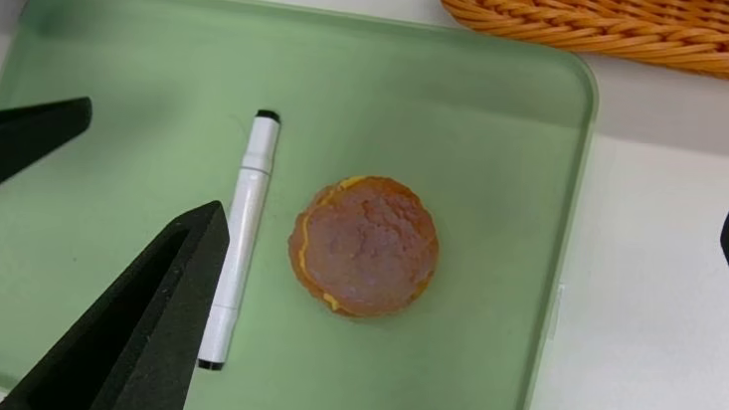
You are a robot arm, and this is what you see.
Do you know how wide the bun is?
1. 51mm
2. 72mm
2
